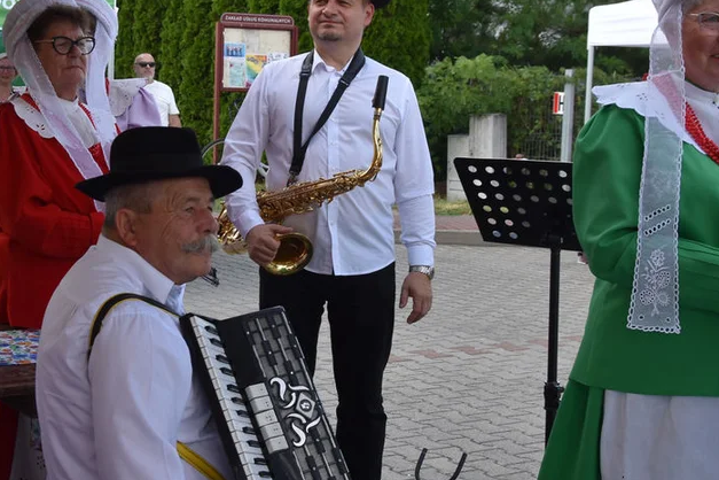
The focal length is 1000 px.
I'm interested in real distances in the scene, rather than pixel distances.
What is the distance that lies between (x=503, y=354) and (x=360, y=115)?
411 cm

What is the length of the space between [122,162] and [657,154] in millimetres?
1348

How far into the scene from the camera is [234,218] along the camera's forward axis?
392cm

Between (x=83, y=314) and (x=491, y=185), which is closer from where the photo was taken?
(x=83, y=314)

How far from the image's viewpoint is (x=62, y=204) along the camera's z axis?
3.36m

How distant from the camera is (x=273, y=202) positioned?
4096 millimetres

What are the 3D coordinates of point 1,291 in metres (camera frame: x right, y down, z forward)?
(-1.28, 0.18, 3.52)

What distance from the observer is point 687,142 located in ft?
8.75

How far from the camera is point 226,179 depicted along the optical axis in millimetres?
2533

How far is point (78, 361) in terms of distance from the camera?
2.20 metres

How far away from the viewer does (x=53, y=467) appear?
2.29 meters

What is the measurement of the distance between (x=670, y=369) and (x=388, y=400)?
3869mm

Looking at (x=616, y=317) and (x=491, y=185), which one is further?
(x=491, y=185)

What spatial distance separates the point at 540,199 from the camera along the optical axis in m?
3.83

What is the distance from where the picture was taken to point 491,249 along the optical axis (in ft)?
46.3

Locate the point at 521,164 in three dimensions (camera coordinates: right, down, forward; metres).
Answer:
(0.60, -0.28, 3.78)

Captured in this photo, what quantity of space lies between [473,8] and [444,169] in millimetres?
11513

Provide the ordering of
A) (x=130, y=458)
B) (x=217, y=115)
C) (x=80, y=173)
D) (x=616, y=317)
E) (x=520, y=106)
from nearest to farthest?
(x=130, y=458) → (x=616, y=317) → (x=80, y=173) → (x=217, y=115) → (x=520, y=106)

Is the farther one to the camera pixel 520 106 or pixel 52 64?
pixel 520 106

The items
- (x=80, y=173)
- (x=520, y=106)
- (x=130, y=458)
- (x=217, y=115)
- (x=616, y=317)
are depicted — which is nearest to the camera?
(x=130, y=458)

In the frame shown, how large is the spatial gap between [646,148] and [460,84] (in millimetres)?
20326

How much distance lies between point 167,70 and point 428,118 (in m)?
6.10

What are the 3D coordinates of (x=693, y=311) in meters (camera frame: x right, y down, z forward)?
(0.84, 0.18, 2.64)
